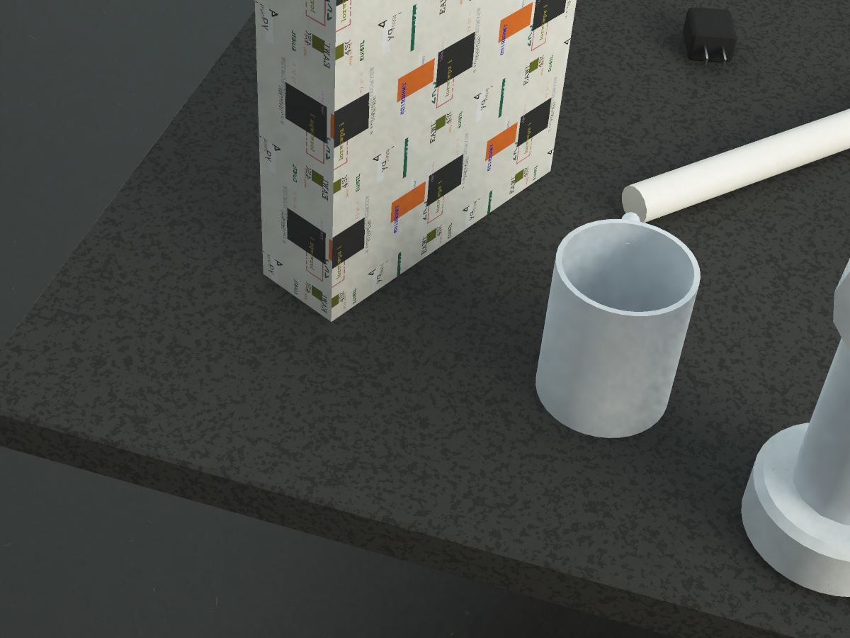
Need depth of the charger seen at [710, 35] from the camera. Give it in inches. 38.4 inches
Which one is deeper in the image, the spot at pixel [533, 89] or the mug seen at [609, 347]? The spot at pixel [533, 89]
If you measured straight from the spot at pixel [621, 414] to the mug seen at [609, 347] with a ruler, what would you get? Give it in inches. 1.9 inches
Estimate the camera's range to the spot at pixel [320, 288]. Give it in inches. 30.3 inches
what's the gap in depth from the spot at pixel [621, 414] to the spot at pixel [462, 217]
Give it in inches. 4.5 inches
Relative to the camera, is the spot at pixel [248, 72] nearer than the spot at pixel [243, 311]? No
